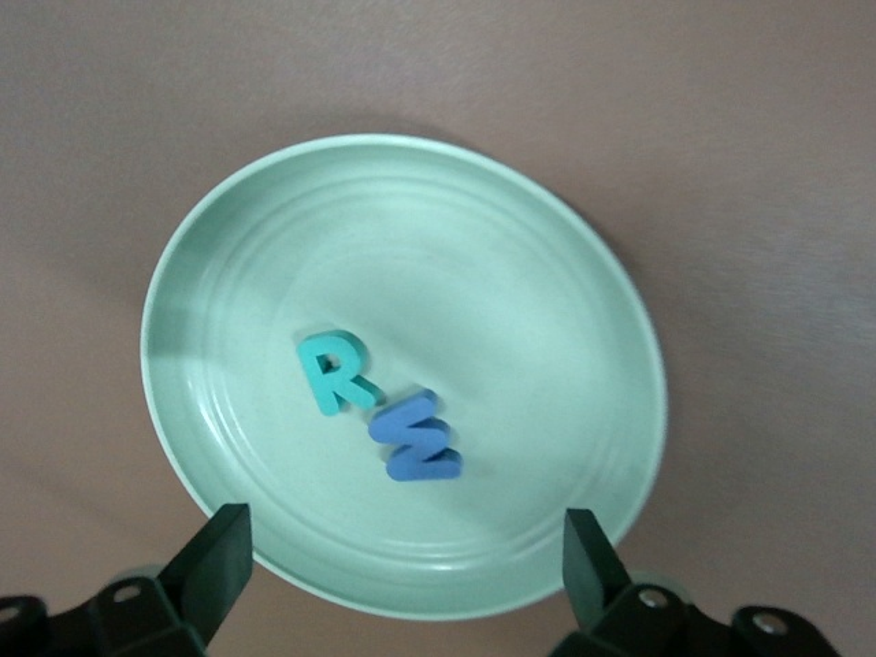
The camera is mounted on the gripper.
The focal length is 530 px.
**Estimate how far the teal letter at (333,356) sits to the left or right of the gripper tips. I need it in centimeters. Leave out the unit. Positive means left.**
+3.4

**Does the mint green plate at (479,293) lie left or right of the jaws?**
right

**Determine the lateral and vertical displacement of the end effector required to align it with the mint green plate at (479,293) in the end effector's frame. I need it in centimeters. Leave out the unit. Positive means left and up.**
-2.4, +7.4

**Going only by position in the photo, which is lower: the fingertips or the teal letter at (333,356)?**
the fingertips

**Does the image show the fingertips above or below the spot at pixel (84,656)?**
above

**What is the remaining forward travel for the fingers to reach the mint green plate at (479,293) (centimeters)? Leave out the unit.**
4.1

